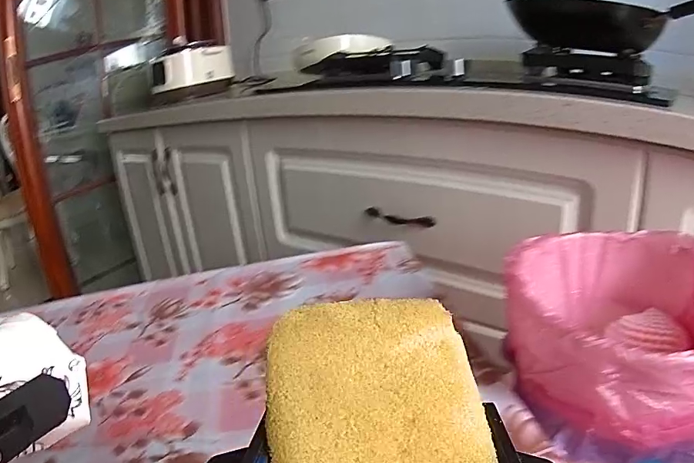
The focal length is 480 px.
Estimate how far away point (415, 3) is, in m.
1.116
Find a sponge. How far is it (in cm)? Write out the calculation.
Pixel: (377, 439)
Edges: (267, 443), (492, 443)
Apparent size = 492 − 267 = 225 px
True size ≈ 4.7 cm
Depth = focal length × true size / apparent size = 480 × 4.7 / 225 = 10.0 cm
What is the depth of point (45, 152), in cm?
128.1
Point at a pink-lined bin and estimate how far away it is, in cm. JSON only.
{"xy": [631, 362], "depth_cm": 27.8}
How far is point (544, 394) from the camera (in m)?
0.352
